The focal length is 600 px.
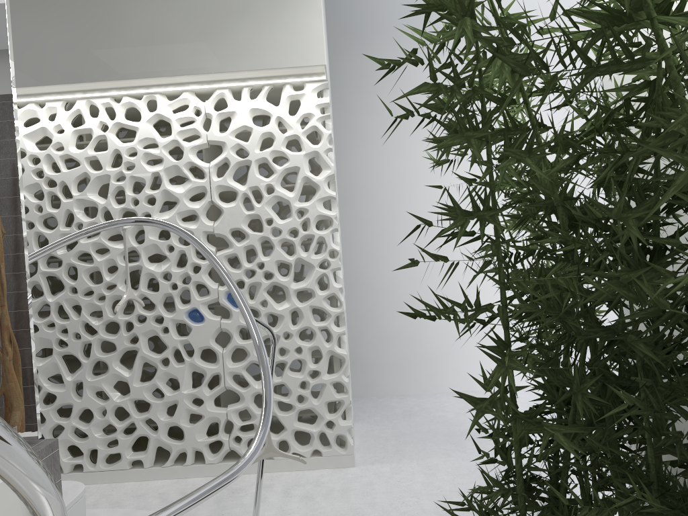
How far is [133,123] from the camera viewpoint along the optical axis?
15.8 feet

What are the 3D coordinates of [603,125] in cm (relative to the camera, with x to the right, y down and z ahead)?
(94, -48, 215)

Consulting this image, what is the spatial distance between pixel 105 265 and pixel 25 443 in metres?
4.17

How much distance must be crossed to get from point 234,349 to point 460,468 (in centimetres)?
201

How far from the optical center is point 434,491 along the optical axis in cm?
421

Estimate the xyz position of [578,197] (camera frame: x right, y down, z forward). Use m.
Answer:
(0.88, -0.22, 2.22)

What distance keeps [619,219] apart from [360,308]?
5478 millimetres

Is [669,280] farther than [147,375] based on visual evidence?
No

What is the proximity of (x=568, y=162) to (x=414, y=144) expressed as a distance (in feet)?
17.6

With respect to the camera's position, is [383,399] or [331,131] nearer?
[331,131]

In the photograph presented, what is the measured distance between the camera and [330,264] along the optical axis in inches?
189

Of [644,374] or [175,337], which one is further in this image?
[175,337]

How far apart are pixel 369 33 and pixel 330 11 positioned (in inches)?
21.2

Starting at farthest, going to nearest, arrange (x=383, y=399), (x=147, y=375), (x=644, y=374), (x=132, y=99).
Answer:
(x=383, y=399)
(x=147, y=375)
(x=132, y=99)
(x=644, y=374)

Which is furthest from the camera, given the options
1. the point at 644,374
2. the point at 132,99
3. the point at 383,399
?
the point at 383,399

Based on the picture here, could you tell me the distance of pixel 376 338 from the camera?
705 cm

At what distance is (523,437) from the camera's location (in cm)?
208

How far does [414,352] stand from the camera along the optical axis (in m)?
7.05

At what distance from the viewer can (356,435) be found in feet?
18.5

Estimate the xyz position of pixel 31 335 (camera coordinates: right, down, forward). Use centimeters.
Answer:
(-134, 33, 256)

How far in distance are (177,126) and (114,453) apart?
2.87 meters

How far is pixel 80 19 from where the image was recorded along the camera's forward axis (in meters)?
4.38

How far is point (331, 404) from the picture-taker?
17.2ft
